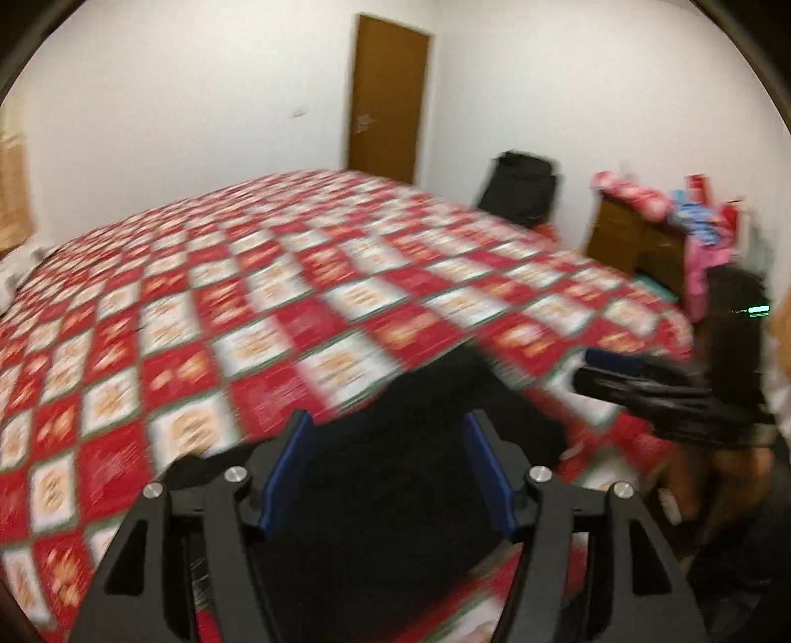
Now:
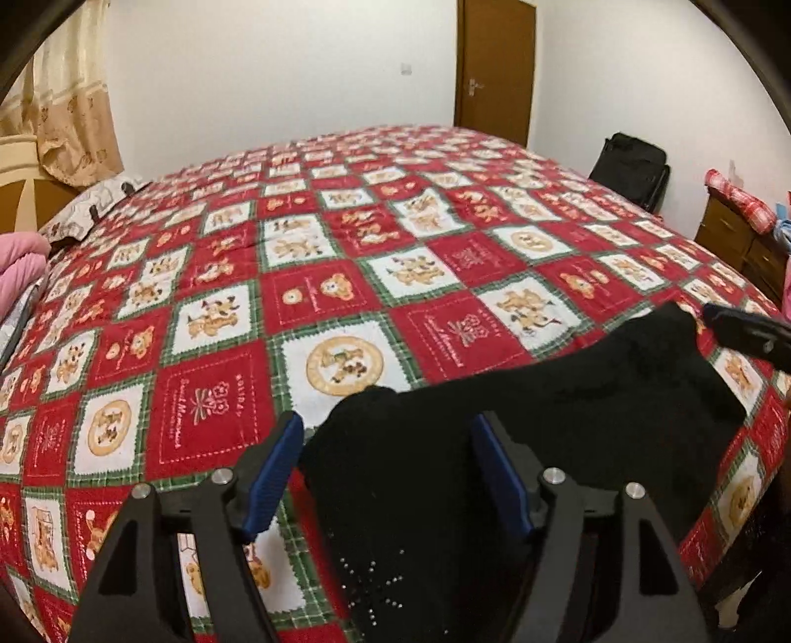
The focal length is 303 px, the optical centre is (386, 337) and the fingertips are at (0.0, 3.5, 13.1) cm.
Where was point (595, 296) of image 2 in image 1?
[413, 342]
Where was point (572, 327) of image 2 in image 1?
[380, 377]
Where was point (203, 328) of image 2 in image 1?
[104, 409]
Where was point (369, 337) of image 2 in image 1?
[211, 409]
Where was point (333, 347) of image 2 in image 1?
[186, 419]
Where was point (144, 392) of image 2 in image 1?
[71, 463]
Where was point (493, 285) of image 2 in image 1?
[316, 349]
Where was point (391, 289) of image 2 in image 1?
[231, 366]
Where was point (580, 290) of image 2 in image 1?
[397, 340]
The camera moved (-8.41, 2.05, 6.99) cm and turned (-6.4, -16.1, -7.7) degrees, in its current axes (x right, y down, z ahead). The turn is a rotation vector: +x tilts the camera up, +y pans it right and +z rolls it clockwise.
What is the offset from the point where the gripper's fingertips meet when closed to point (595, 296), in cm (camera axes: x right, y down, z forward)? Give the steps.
Match in image 1: (413, 342)
Lens distortion: too large to triangulate
Estimated depth: about 24.7 cm
Right of the camera: about 20.9 cm
Down from the camera: about -4.1 cm
Offset = (right, down, depth) - fingertips = (20.9, -4.1, 24.7) - (0.0, 3.5, 13.1) = (20.9, -7.6, 11.6) cm
If I closed now, would that point be between the fingertips? no
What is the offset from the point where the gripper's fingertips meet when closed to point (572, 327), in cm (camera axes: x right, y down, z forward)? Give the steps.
Match in image 1: (380, 377)
Lens distortion: too large to triangulate
Estimated depth: about 22.4 cm
Right of the camera: about 15.9 cm
Down from the camera: about -0.8 cm
Offset = (right, down, depth) - fingertips = (15.9, -0.8, 22.4) - (0.0, 3.5, 13.1) = (15.9, -4.3, 9.3) cm
If I closed now, would that point be between the fingertips? no
